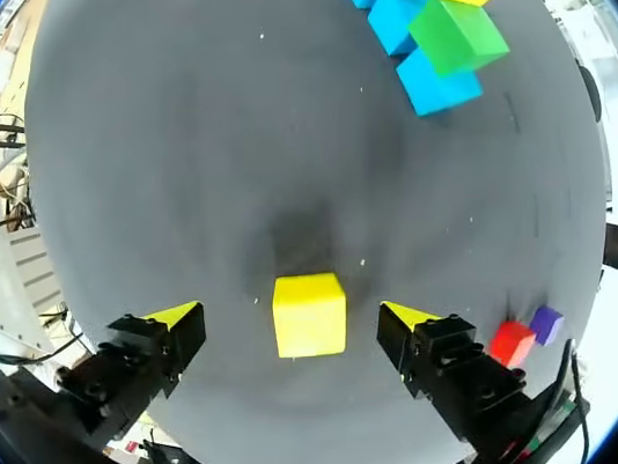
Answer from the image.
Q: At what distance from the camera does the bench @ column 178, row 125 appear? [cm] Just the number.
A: 10.6
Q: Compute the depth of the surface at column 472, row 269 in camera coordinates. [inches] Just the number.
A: 5.3
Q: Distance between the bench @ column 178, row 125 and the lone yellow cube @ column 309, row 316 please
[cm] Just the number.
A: 11.3
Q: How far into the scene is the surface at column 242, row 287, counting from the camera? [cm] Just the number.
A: 12.5
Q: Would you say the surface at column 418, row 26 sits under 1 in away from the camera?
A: No
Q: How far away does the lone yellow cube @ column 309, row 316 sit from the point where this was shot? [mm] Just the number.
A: 95
